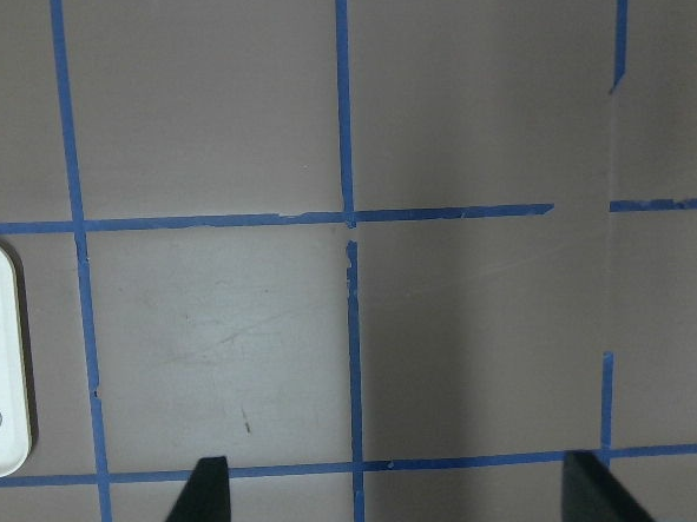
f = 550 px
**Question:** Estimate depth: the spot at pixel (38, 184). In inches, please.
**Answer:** Approximately 19.0 in

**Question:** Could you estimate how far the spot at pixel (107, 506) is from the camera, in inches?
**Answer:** Approximately 20.5 in

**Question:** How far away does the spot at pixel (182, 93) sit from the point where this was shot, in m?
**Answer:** Approximately 0.477 m

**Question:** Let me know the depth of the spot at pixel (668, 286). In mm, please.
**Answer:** Approximately 513 mm

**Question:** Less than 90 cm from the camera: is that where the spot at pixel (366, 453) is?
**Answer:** Yes

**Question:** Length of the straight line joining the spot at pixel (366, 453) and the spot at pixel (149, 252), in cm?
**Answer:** Approximately 27.6 cm

